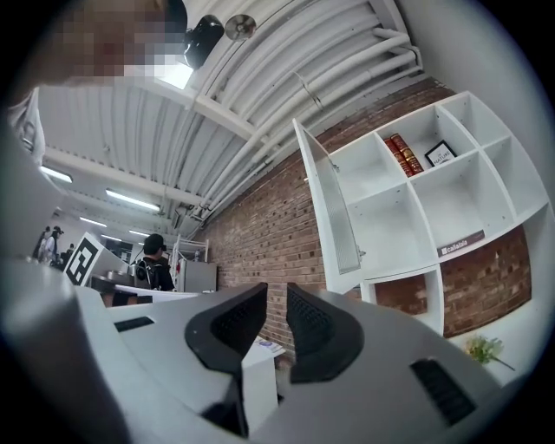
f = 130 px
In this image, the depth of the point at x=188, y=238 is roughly 4029 millimeters.
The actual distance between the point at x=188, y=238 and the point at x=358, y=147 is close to 5025 millimeters.
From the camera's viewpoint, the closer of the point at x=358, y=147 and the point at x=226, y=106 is the point at x=358, y=147.
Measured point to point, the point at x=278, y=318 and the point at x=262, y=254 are 640 millimeters apart.
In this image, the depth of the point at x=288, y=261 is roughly 1092 millimeters.
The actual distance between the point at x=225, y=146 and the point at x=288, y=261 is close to 1680 millimeters.
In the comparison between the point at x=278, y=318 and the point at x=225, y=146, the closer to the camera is the point at x=278, y=318.
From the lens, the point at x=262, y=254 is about 1346 millimeters away.
